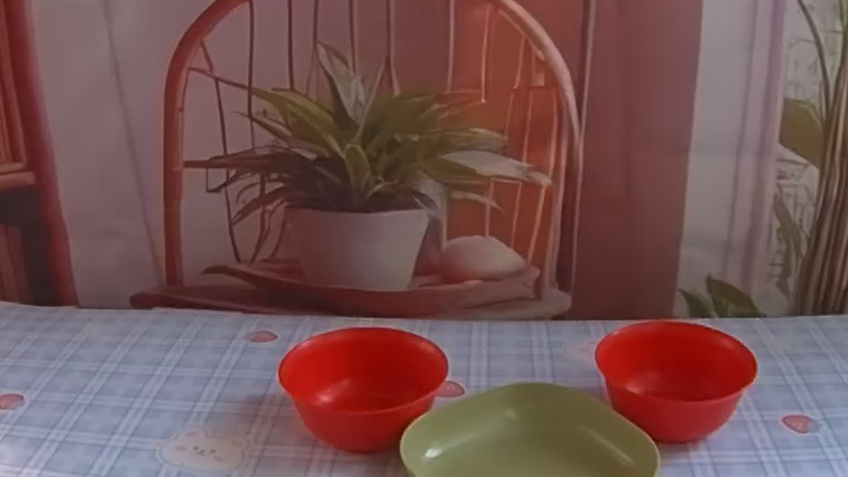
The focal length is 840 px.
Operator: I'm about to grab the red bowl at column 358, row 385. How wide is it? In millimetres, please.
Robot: 107 millimetres
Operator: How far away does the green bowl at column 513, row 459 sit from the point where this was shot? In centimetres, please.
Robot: 54.1 centimetres
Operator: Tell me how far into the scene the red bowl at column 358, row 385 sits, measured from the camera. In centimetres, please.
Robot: 61.4 centimetres
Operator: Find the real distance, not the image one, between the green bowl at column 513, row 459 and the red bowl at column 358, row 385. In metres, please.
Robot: 0.137 metres
